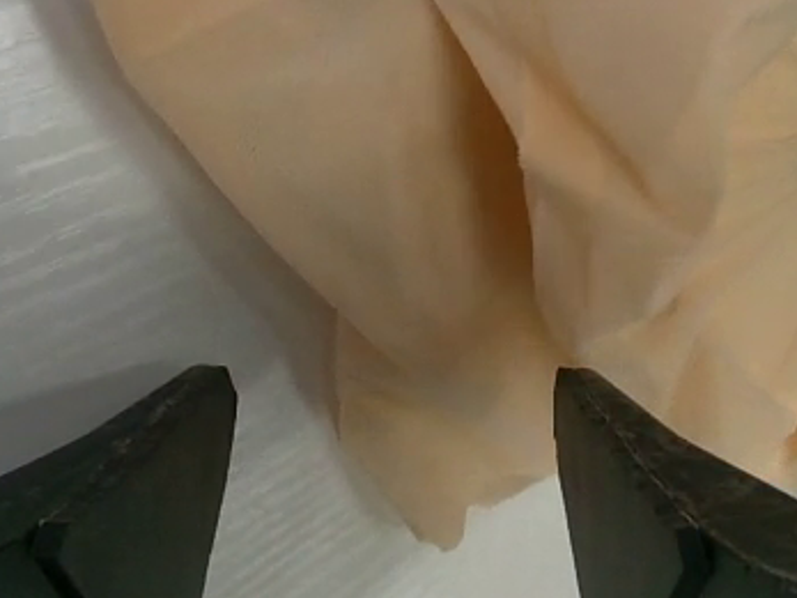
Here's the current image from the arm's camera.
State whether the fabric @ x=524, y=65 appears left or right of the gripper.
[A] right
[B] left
[A]

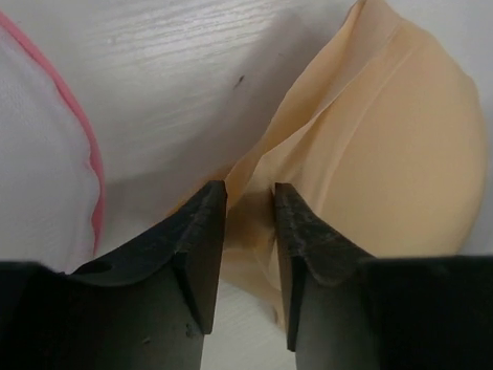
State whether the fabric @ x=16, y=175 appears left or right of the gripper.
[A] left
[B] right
[A]

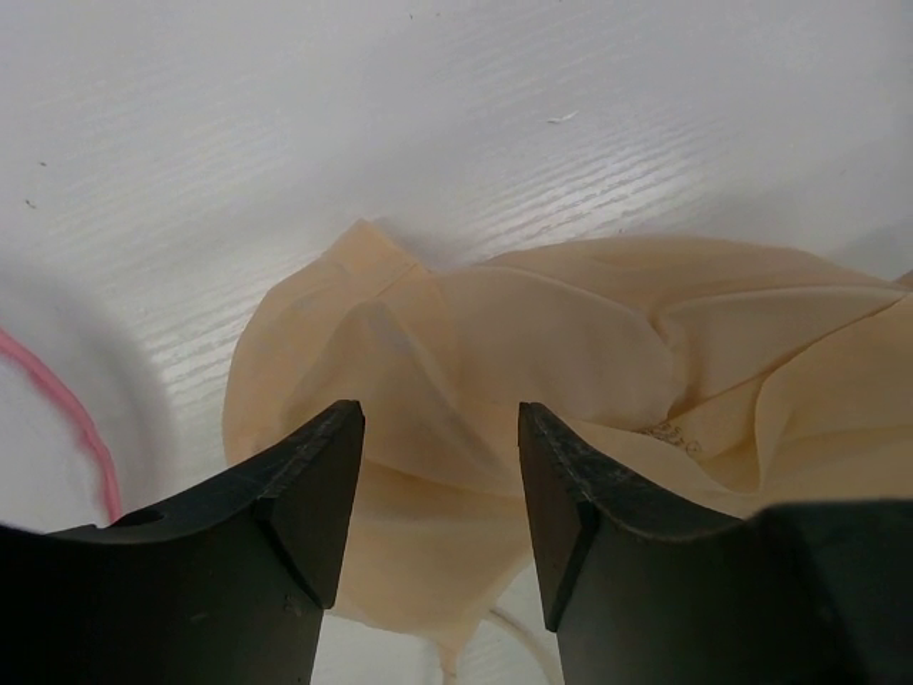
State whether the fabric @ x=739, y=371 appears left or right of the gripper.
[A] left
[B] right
[B]

